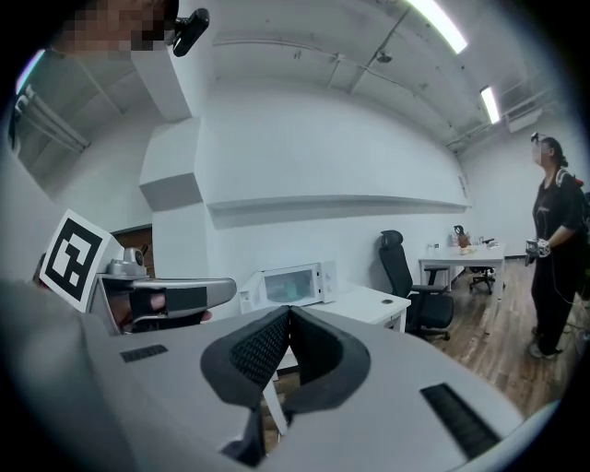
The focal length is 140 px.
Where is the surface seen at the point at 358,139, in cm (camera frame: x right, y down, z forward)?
(63.0, -95.4, 113.6)

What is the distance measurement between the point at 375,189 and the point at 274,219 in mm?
926

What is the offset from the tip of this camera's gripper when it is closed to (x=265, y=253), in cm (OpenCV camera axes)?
(-20.1, 7.6, 90.6)

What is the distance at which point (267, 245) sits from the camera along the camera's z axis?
1.022m

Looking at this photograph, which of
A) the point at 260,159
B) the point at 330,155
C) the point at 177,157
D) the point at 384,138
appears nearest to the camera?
the point at 177,157

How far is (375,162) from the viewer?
1.144 metres

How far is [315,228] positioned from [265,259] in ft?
1.533

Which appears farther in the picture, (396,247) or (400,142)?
(400,142)

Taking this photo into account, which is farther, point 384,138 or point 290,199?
point 384,138

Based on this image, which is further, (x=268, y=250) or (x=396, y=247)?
(x=396, y=247)

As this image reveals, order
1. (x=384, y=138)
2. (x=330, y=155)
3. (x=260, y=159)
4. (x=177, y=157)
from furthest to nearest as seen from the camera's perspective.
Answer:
1. (x=384, y=138)
2. (x=330, y=155)
3. (x=260, y=159)
4. (x=177, y=157)

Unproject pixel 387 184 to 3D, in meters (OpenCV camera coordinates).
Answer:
(0.897, -0.497, 1.143)

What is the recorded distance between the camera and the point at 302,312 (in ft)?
0.326

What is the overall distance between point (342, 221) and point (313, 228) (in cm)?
27.3

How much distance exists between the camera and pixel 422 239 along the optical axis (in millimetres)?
1367

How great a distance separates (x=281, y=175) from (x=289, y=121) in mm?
571

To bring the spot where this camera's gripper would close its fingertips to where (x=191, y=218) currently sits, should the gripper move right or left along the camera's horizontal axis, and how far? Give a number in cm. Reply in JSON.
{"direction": "left", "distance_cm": 64.5}

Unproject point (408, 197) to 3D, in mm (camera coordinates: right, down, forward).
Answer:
(1222, -414, 1207)

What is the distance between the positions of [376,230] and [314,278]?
856 mm

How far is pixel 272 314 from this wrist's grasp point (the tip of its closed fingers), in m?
0.016

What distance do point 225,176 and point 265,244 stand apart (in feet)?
1.841

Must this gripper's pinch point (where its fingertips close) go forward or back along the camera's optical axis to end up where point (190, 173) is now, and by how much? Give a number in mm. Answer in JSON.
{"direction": "forward", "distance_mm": 537}

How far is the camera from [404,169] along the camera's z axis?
48.91 inches

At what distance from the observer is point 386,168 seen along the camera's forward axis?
1170mm

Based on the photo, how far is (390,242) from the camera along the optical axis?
109.9 cm

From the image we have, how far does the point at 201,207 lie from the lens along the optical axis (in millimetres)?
781

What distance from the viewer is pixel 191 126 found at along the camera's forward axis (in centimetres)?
66.0
